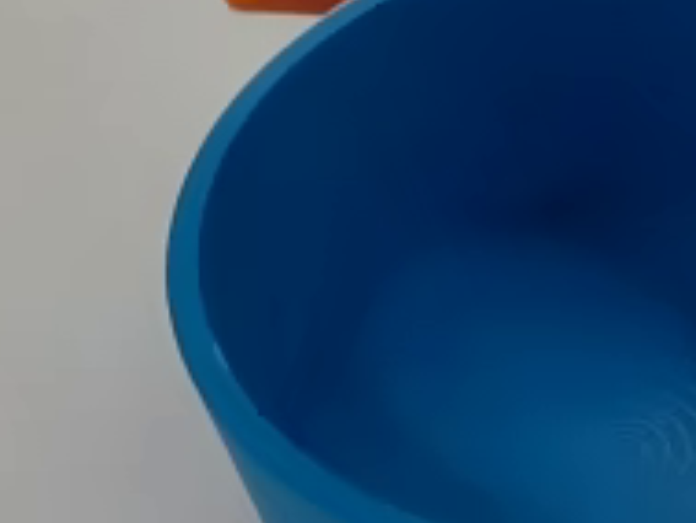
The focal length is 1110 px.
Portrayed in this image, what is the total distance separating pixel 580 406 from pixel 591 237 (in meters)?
0.045

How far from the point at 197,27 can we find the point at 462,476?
242mm

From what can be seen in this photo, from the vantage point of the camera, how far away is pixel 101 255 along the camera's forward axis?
0.366 m

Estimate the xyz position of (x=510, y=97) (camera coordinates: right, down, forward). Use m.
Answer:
(0.039, -0.039, 0.273)

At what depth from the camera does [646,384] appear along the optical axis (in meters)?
0.283

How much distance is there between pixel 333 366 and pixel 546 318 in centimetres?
6.1

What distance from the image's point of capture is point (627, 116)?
276 mm

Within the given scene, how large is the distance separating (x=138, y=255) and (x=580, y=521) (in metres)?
0.170

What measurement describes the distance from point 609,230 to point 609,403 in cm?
4.5

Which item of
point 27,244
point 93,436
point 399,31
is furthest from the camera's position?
point 27,244

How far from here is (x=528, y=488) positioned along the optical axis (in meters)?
0.269

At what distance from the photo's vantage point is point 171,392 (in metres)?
0.321

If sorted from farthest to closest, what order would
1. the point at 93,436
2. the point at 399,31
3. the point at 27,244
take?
1. the point at 27,244
2. the point at 93,436
3. the point at 399,31

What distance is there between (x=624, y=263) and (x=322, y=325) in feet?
0.274

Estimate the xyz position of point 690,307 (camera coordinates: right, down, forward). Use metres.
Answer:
(0.085, 0.012, 0.289)

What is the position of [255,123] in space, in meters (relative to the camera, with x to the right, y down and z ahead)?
(-0.019, -0.029, 0.230)

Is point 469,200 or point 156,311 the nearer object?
point 469,200

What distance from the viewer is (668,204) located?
28.5 centimetres

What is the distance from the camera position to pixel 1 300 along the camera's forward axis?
359 mm

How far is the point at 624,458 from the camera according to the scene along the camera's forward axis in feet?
0.887

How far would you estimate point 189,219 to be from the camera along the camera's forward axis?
0.685ft

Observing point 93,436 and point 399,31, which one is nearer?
point 399,31

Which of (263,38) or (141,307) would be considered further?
(263,38)
